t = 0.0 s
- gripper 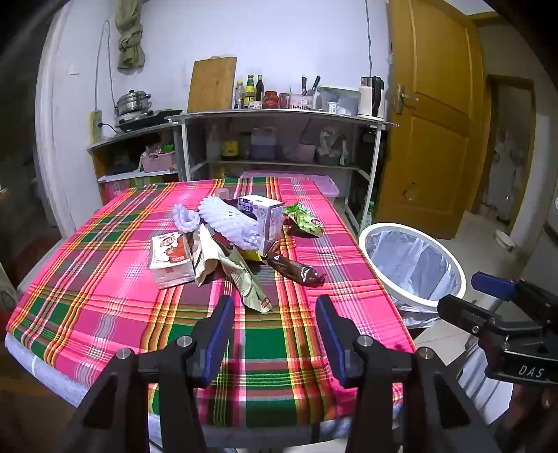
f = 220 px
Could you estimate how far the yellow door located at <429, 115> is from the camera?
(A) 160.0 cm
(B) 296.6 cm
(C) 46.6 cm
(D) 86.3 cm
(D)
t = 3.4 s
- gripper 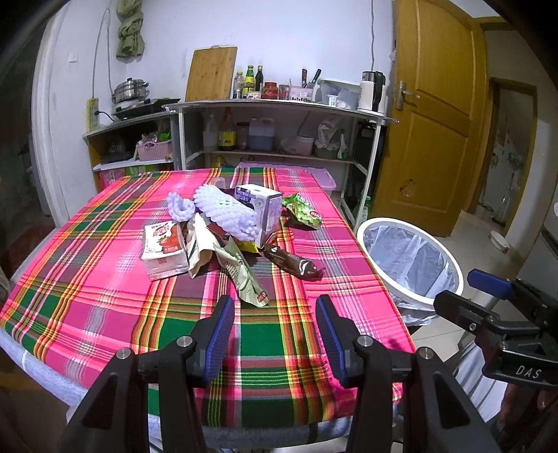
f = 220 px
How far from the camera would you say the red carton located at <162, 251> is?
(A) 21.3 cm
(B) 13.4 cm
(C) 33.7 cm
(A)
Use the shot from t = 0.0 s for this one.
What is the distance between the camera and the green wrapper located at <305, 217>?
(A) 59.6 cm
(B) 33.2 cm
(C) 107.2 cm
(B)
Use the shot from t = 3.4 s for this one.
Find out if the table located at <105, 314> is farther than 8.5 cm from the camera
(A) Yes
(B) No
(A)
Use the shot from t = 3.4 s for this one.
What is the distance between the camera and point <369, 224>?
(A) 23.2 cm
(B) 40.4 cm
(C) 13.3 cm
(B)
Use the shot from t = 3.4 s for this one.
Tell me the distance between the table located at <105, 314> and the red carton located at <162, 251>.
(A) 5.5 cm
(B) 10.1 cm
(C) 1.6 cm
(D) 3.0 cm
(B)
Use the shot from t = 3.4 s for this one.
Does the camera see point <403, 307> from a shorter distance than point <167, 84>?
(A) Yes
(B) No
(A)
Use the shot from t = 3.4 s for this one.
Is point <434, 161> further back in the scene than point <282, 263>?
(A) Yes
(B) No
(A)
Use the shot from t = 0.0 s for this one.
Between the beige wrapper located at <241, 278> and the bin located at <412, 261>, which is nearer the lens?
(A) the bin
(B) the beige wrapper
(B)
